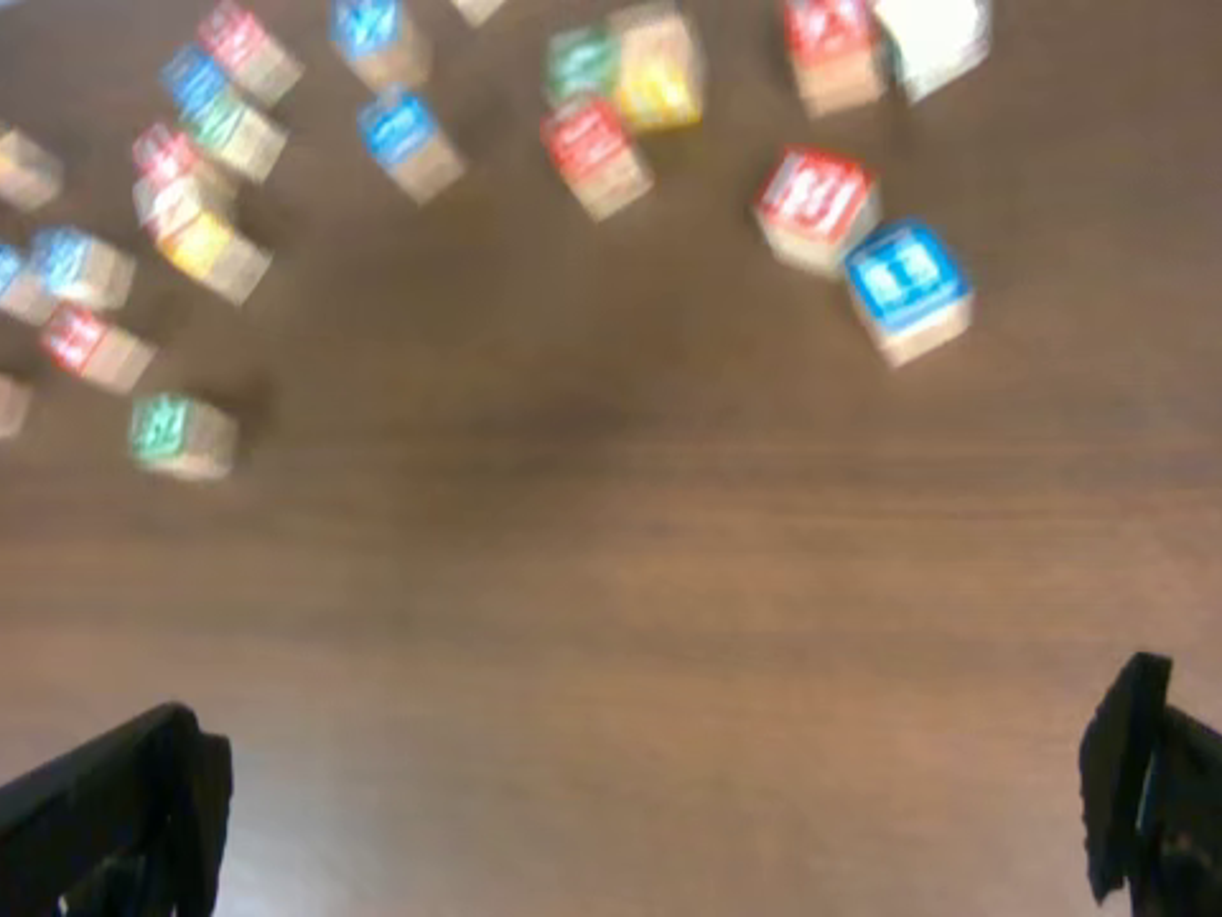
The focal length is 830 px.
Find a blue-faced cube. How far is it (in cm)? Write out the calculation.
Position in the image: (912, 291)
Endpoints: (873, 235), (942, 342)
Span in pixels = sqrt((942 - 873)^2 + (342 - 235)^2) = 127 px
True span: about 4.7 cm
Depth = focal length * true span / span in pixels = 830 * 4.7 / 127 = 30.7 cm
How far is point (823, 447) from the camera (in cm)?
31.5
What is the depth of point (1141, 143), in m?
0.302
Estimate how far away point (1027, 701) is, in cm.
26.9
